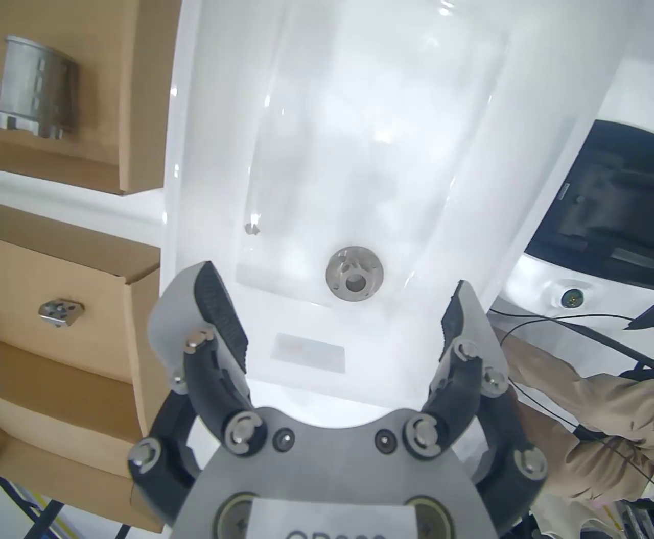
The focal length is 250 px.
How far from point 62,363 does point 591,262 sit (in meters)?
0.950

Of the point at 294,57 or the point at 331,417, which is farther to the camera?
the point at 331,417

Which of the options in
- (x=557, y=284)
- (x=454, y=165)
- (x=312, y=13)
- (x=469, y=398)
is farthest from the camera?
(x=557, y=284)

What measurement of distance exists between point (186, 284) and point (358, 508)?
0.288 feet

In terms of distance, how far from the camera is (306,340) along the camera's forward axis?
269mm

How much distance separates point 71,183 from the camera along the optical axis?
0.141 meters

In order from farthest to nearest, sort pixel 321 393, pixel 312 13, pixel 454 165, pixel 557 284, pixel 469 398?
pixel 557 284 > pixel 321 393 > pixel 454 165 > pixel 312 13 > pixel 469 398

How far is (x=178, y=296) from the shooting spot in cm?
9.0

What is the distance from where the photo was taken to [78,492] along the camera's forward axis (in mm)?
325

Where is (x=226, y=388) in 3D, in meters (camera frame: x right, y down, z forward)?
(-0.030, 0.036, 0.073)

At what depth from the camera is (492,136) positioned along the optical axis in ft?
0.633

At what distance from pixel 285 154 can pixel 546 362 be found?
34.42 inches

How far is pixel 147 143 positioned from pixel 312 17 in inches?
5.69

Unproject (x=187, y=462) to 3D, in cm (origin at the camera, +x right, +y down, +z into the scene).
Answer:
(-4.2, 5.8, 7.1)

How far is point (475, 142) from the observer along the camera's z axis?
19.6 cm

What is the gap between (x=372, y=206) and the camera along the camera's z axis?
218mm

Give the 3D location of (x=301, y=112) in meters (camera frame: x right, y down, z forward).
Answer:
(-0.017, -0.124, 0.188)

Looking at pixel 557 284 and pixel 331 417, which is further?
pixel 557 284

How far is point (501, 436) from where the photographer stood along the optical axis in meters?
0.067

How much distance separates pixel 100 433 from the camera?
24.6 cm

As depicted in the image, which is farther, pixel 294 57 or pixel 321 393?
pixel 321 393

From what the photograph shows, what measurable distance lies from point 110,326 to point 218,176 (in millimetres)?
215

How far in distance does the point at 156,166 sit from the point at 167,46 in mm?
73
